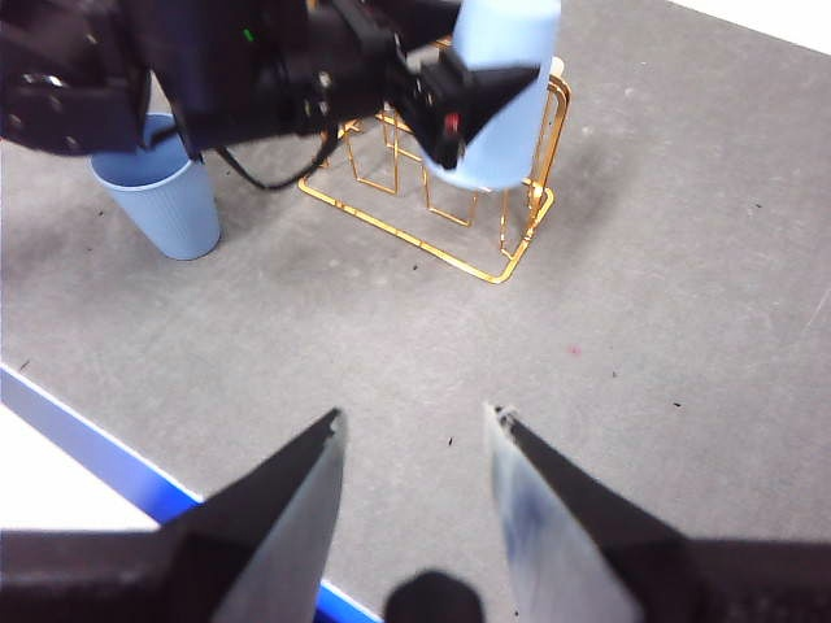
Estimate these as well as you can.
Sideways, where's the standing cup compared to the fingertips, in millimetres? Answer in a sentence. The TCP must translate sideways to align with the standing cup, by 194 mm left.
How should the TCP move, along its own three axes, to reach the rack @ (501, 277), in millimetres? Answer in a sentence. In the end effector's own frame, reaching the rack @ (501, 277) takes a move of 69 mm right, 89 mm down and 381 mm forward.
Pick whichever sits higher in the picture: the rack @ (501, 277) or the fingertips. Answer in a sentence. The rack @ (501, 277) is higher in the picture.
